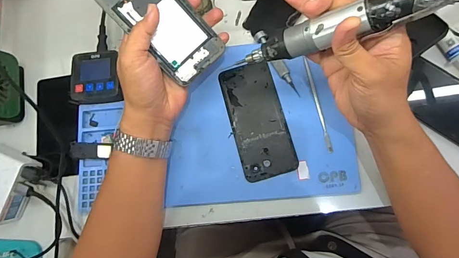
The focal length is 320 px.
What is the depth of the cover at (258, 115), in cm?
44.1
